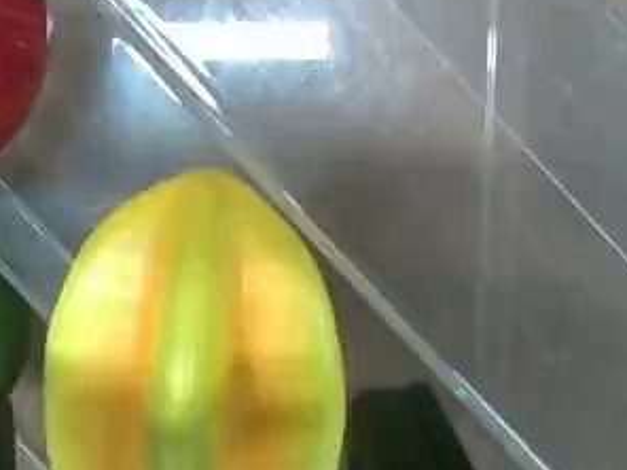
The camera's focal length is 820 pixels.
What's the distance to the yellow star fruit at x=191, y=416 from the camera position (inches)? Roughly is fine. Roughly 7 in.
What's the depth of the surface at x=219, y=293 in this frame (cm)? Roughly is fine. Roughly 18 cm.
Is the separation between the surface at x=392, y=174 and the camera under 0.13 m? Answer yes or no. No.
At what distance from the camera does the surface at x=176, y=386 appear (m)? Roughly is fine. Roughly 0.18 m.
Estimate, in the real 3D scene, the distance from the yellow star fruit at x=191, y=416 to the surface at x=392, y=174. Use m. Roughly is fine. Roughly 0.17 m.
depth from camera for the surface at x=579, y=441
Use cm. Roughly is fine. Roughly 34 cm.
